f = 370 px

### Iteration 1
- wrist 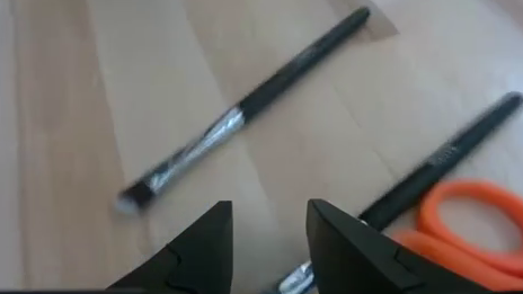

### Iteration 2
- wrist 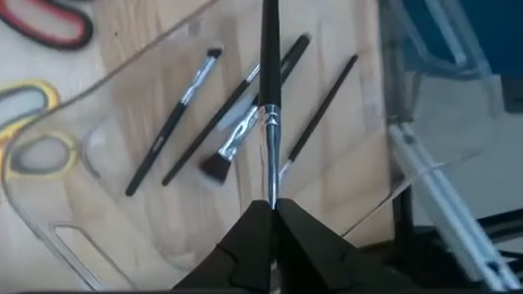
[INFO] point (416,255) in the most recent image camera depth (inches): 12
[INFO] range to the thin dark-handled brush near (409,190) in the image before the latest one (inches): 5
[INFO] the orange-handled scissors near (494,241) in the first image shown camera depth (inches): 4
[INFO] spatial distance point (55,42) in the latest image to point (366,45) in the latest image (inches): 10
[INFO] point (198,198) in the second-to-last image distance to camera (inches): 5
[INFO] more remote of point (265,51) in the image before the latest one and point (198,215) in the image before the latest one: point (265,51) in the image before the latest one
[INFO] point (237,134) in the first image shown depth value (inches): 5
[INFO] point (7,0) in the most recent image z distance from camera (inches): 9
